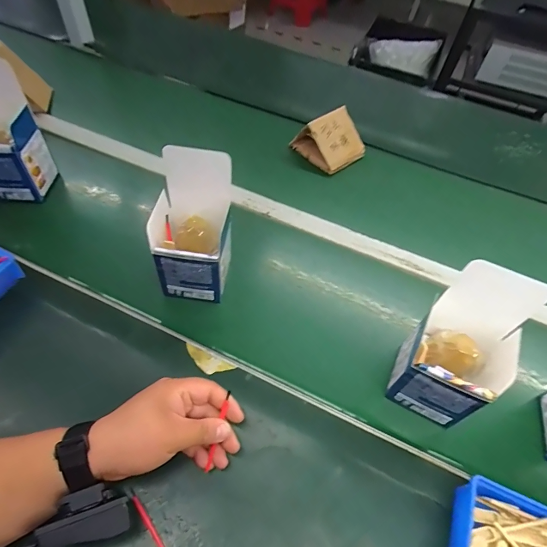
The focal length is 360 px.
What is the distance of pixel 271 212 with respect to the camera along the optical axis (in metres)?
0.621

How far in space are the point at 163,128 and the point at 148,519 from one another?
1.086 m

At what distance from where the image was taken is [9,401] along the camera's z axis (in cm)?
46.3

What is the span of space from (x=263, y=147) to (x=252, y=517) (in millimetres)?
811

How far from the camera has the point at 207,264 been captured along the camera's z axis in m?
0.441

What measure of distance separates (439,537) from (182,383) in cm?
29.8

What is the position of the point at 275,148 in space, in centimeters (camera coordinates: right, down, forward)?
(0.4, -32.3, 93.6)

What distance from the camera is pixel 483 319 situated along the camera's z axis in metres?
0.397

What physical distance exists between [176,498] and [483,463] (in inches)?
15.88

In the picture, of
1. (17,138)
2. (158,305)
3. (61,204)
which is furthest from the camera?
(158,305)

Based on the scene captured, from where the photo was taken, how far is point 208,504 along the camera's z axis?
0.366 meters

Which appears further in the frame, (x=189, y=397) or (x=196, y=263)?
(x=196, y=263)

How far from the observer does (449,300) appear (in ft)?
1.315

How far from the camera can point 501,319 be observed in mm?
386

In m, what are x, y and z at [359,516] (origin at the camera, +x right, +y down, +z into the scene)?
(0.087, 0.244, 0.365)

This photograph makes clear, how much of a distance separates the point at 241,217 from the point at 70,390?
0.349 metres

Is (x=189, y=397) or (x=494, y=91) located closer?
(x=189, y=397)

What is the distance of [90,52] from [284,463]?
0.951 metres

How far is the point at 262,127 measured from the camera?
0.866m

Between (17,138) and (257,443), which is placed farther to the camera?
(17,138)

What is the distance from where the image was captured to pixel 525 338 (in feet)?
2.066

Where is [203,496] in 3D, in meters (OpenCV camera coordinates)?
(-0.071, 0.227, 0.369)

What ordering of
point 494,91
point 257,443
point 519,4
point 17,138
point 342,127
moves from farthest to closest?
1. point 494,91
2. point 519,4
3. point 342,127
4. point 17,138
5. point 257,443
